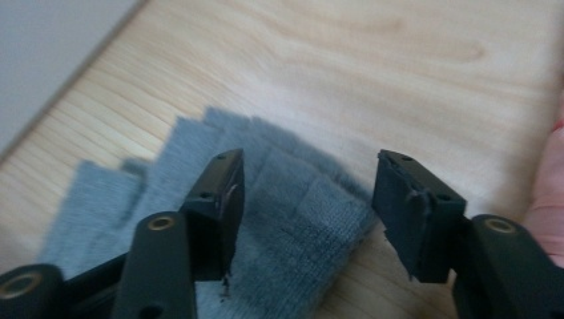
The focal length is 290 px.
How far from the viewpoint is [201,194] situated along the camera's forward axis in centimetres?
7.1

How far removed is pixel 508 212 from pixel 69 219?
0.574 feet

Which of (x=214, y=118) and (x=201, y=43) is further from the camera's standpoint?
(x=201, y=43)

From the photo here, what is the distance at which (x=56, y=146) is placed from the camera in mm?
155

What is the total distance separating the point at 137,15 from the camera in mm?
182

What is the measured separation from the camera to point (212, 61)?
16.2 cm

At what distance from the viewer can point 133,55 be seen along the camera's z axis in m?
0.17

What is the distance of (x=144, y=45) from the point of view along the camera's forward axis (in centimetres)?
17.2

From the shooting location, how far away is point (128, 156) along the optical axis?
0.15 metres

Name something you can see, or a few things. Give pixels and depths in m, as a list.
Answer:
- grey glove (293, 225): 0.095 m

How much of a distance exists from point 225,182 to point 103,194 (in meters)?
0.07

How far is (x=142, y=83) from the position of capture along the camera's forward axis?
0.16m

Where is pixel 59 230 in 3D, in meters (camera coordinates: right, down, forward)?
(-0.087, 0.028, 0.112)

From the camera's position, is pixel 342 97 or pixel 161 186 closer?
pixel 161 186

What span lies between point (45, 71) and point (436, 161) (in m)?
0.20

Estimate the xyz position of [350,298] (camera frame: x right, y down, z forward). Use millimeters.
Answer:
(27, 54, 113)

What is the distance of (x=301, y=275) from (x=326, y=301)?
0.03 meters

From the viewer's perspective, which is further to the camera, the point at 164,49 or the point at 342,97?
the point at 164,49
